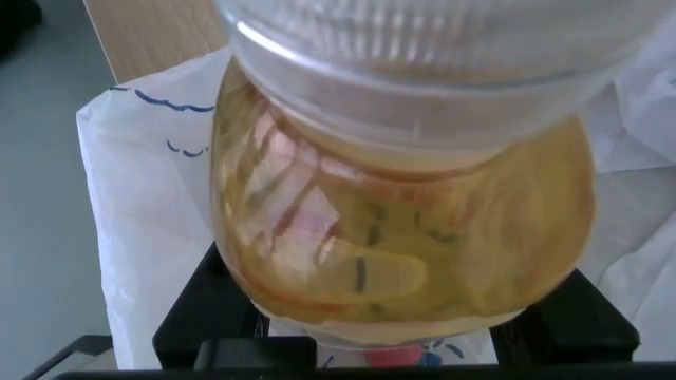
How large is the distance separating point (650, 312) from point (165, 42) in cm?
34.7

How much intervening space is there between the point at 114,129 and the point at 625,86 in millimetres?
266

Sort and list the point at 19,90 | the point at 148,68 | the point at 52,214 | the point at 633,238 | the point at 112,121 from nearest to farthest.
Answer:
1. the point at 112,121
2. the point at 633,238
3. the point at 148,68
4. the point at 52,214
5. the point at 19,90

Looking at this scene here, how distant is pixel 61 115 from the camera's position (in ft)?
3.868

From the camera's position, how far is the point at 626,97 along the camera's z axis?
0.684 ft

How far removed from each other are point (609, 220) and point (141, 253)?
227 mm

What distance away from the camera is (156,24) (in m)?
0.282

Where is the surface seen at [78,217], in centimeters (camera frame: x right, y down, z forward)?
(-77.9, 8.7, 103.6)

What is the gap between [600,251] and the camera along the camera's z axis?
0.598ft

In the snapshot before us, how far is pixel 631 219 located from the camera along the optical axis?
19.0 cm

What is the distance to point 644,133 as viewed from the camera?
0.205 meters

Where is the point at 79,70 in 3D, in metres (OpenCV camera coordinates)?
(-0.961, -0.445, 1.283)

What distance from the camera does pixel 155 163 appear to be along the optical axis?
0.107 meters

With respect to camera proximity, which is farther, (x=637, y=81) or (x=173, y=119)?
(x=637, y=81)

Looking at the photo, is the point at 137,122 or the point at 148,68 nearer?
the point at 137,122

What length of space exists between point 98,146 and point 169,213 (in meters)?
0.028

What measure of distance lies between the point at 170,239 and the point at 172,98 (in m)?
0.046

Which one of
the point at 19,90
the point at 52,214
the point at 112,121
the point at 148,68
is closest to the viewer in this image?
the point at 112,121

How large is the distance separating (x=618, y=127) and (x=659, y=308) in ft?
0.366

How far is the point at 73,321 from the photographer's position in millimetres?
896

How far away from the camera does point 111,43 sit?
27.4 cm

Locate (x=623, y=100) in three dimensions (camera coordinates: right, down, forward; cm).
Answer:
(17.6, -5.4, 21.0)

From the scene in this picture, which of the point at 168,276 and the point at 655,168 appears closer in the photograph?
the point at 168,276
